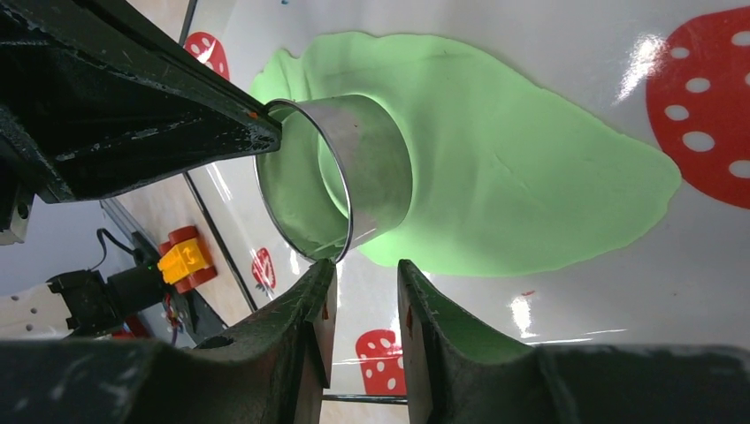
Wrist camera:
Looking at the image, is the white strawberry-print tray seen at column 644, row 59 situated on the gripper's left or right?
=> right
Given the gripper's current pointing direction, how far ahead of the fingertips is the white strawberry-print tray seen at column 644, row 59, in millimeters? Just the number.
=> 16
